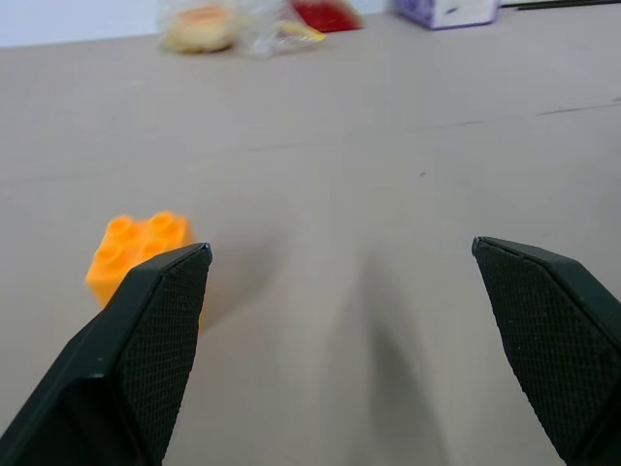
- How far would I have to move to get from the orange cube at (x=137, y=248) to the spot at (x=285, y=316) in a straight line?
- 66 millimeters
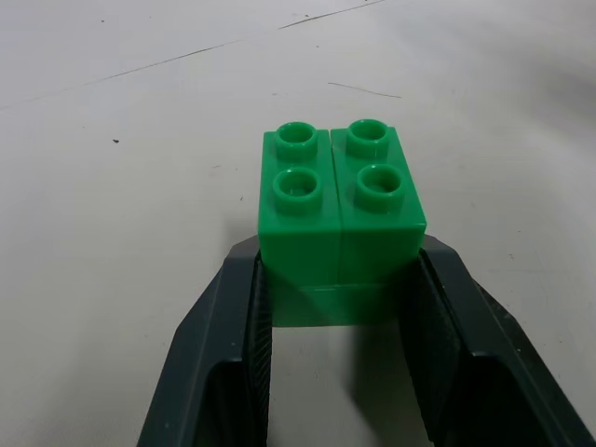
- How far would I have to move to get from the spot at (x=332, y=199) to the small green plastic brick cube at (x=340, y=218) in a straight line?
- 6 millimeters
